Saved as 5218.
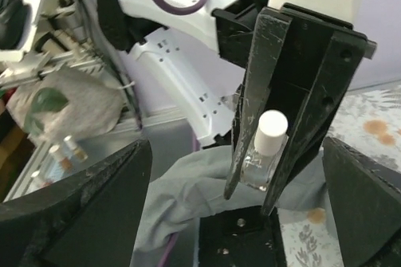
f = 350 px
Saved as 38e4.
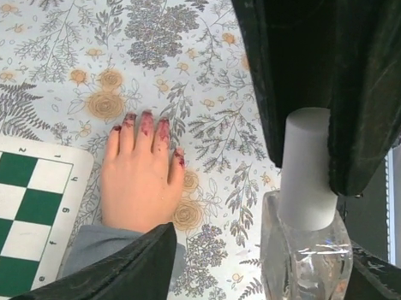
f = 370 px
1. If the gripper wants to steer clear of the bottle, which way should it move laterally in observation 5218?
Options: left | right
left
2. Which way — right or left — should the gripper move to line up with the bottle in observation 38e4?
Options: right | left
right
